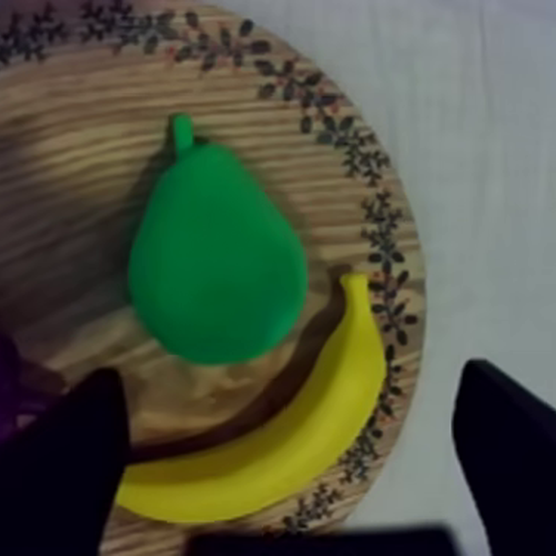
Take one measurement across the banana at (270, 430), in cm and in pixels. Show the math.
Physical span ~ 13.6 cm
Edge pixels: (167, 522), (379, 334)
Span in pixels = sqrt((379 - 167)**2 + (522 - 334)**2) = 283 px
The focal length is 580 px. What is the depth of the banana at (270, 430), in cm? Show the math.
Depth = focal length * physical span / span in pixels = 580 * 13.6 / 283 = 27.9 cm
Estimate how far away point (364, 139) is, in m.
0.268
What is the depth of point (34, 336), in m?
0.236
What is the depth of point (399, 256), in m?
0.291
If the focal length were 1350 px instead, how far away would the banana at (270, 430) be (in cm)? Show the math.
Depth = focal length * physical span / span in pixels = 1350 * 13.6 / 283 = 64.9 cm
